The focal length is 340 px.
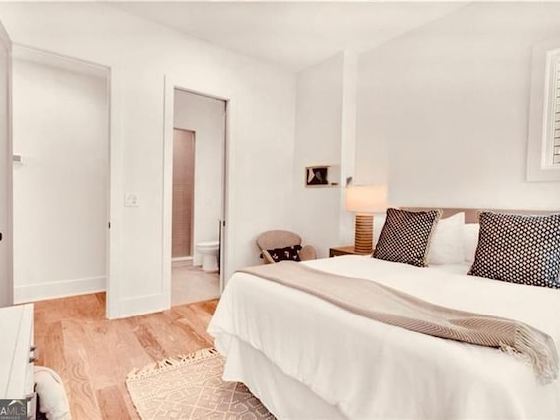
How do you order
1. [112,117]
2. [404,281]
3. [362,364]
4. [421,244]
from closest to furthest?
[362,364], [404,281], [421,244], [112,117]

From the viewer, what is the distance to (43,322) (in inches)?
117

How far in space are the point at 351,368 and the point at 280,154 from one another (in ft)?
10.7

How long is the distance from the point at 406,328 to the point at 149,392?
1.56 metres

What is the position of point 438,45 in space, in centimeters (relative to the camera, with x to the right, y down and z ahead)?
(142, -148, 301)

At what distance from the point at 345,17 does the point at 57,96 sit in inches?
124

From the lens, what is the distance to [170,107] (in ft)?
11.1

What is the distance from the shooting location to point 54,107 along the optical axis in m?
3.72

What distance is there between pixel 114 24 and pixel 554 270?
3.78 metres

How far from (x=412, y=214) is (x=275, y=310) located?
4.80ft

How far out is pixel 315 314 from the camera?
1.44 meters

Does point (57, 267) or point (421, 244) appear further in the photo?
point (57, 267)

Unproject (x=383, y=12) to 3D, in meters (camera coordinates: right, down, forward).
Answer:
(0.91, -1.73, 2.95)

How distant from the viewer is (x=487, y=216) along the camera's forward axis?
2.15 m

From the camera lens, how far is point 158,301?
337cm

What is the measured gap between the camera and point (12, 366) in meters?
0.88

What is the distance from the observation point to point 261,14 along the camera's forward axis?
3041 millimetres

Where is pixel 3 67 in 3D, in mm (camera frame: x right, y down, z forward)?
(-1860, -961, 2286)

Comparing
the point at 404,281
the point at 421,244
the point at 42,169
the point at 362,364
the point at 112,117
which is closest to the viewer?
the point at 362,364

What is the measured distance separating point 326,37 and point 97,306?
361cm

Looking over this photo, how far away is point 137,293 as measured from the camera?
10.7 feet

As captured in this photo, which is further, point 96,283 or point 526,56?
point 96,283

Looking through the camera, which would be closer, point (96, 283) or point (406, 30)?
point (406, 30)
